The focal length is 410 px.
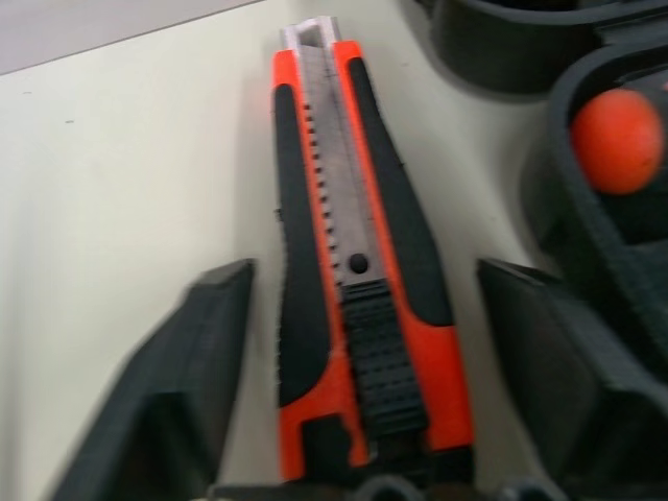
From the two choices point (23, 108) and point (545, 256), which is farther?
point (23, 108)

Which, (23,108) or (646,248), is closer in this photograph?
(646,248)

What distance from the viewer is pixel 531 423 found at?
0.08m

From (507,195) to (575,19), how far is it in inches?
1.77

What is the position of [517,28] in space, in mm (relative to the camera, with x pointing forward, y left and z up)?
(101, -45, 56)

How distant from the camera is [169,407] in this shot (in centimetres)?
6.1

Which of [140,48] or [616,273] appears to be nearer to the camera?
[616,273]

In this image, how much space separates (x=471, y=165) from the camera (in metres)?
0.11

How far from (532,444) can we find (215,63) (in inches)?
5.63

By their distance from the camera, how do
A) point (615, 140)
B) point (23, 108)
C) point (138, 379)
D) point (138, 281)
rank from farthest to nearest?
point (23, 108) → point (138, 281) → point (615, 140) → point (138, 379)

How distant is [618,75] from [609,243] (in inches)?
1.90

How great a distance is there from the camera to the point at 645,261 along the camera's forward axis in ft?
0.25

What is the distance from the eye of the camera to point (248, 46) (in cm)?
14.2

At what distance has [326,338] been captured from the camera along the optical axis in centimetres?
8.2

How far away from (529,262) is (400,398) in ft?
0.16

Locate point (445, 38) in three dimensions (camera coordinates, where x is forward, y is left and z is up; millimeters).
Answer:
(118, -32, 63)

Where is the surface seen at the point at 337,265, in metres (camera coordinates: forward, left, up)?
(0.093, -0.001, -0.003)

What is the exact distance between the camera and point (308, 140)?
0.11 meters

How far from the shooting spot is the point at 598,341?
6.4cm

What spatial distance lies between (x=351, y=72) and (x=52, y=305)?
10.2cm

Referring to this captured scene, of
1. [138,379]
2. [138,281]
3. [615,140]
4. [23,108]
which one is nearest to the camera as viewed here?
[138,379]

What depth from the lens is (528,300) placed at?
0.255 ft

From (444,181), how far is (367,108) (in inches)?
1.12
